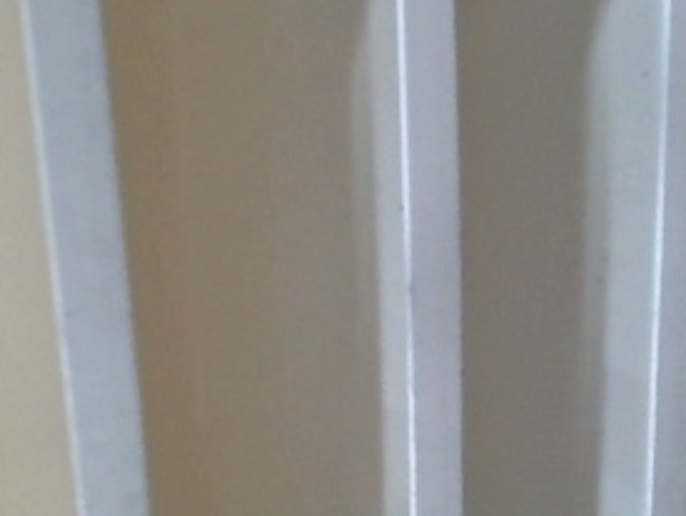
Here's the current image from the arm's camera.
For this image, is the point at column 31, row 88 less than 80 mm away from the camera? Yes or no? No.
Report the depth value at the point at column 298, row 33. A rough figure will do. Close to 21 cm.
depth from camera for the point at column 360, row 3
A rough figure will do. Somewhere near 19 cm.
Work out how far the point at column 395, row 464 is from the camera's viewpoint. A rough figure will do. 20 cm.
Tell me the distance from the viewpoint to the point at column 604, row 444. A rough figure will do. Somewhere near 24 cm.
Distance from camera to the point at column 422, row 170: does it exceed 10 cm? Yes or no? Yes.
